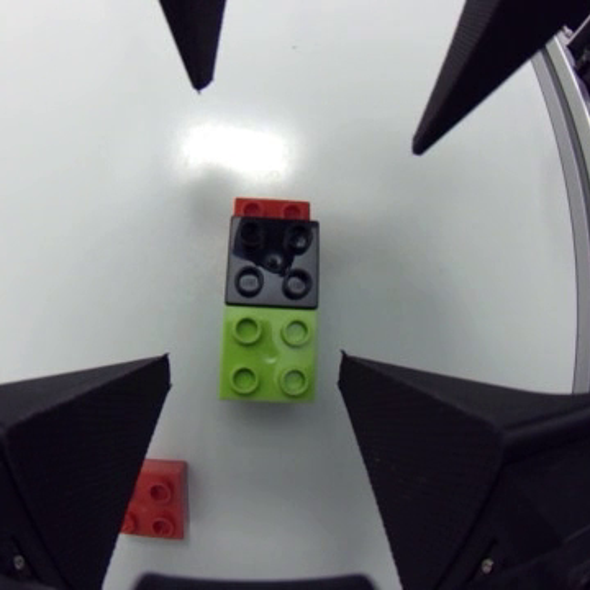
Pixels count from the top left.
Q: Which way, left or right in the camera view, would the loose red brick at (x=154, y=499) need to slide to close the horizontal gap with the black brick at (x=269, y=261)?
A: right
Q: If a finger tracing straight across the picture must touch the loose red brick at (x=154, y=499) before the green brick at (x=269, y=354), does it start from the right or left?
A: left
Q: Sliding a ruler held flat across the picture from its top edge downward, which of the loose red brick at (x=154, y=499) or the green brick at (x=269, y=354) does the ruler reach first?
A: the green brick
